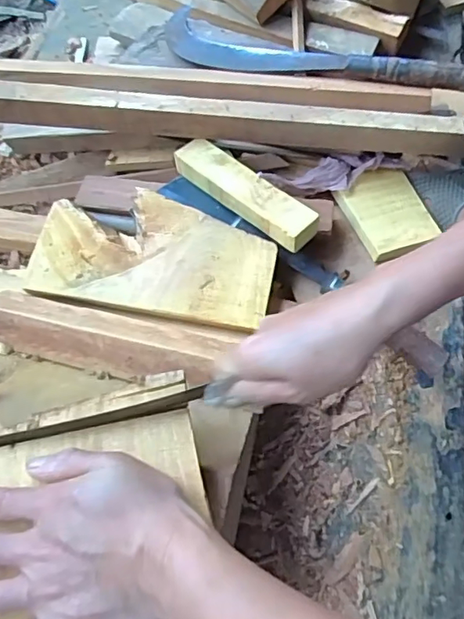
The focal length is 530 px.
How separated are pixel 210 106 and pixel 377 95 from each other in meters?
0.206

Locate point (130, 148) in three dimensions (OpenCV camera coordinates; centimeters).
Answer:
(-13.0, -20.9, 67.7)

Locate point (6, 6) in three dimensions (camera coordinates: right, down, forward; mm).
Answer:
(-699, -941, 1599)

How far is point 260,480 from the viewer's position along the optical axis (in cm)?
54.3

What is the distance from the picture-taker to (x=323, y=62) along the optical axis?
64.2cm

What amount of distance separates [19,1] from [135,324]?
61.77 inches

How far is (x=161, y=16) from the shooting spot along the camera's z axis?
0.751m

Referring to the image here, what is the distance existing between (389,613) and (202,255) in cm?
36.5

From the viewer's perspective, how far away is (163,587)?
1.019 ft

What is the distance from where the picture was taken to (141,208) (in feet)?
1.880

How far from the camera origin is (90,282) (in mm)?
554

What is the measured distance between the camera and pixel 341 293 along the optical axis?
1.129 ft

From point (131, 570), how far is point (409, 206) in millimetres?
472

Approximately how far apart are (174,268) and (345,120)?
25.5cm

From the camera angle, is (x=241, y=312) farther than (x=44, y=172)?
No

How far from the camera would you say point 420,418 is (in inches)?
21.87

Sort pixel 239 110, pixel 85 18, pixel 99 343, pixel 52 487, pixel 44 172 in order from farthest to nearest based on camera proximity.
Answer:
pixel 85 18
pixel 44 172
pixel 239 110
pixel 99 343
pixel 52 487

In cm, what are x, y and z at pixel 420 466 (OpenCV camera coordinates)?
(18.7, 15.1, 53.7)

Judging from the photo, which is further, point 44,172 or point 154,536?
point 44,172

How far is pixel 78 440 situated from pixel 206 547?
0.128m

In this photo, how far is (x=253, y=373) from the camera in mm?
362

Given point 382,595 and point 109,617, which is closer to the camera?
point 109,617

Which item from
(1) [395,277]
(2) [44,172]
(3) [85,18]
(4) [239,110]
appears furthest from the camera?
(3) [85,18]
